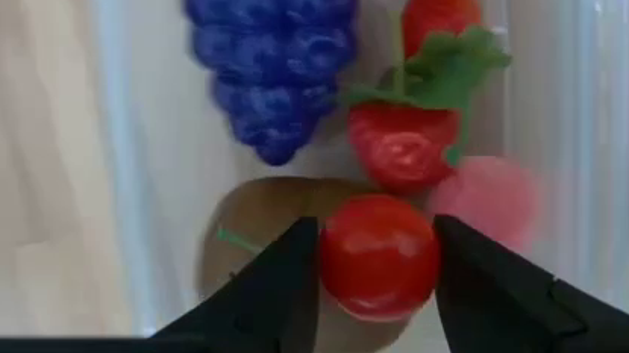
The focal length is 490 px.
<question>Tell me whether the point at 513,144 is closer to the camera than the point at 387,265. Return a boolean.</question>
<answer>false</answer>
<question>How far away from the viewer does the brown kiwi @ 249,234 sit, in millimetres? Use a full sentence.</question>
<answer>Seen from the camera, the brown kiwi @ 249,234 lies at a depth of 138 mm.</answer>
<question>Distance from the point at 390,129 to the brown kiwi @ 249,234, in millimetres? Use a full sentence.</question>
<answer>The actual distance between the brown kiwi @ 249,234 and the point at 390,129 is close to 48 mm.</answer>
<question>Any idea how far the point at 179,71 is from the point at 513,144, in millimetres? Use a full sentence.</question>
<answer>The Euclidean distance from the point at 179,71 to the point at 513,144 measures 121 mm.</answer>
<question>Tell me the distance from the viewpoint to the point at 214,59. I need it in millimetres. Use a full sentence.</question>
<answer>The distance from the camera to the point at 214,59 is 129 mm.</answer>
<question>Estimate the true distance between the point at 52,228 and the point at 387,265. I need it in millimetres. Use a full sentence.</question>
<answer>The point at 387,265 lies at a distance from the point at 52,228 of about 185 mm.</answer>
